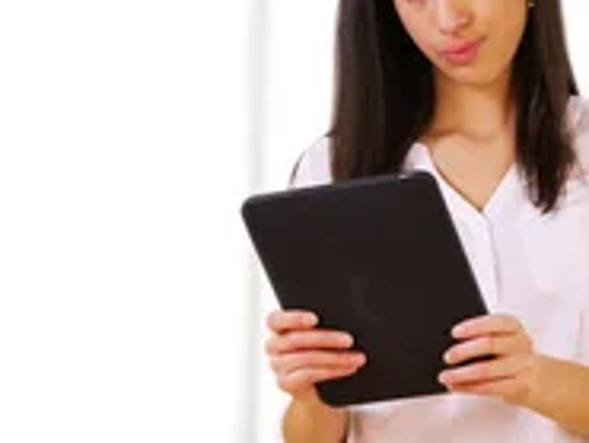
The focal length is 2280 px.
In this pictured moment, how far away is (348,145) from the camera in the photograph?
2750 millimetres

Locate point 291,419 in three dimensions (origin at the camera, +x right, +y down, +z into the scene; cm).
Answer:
(0, 23, 264)

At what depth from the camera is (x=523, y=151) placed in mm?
2716

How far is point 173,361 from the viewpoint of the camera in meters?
5.68

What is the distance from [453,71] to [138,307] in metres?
3.07

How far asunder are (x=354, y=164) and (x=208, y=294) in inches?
117

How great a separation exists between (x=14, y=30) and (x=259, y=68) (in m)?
0.69

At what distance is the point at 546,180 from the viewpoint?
267 cm

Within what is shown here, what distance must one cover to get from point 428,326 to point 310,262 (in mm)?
147

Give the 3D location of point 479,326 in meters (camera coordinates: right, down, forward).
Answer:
(0.20, 0.11, 2.45)

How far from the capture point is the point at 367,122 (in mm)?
2758

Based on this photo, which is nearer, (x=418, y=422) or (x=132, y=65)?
(x=418, y=422)

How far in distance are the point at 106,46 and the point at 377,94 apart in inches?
122

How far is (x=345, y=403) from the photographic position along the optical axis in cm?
256

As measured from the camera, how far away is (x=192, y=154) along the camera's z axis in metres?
5.69

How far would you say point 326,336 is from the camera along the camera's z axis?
2524 mm

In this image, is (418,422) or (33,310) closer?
(418,422)

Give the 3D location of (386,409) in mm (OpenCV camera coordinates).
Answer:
(108, 220, 2664)

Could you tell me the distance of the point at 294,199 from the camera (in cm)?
244

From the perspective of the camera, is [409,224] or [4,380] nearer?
[409,224]

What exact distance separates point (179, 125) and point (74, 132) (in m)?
0.29
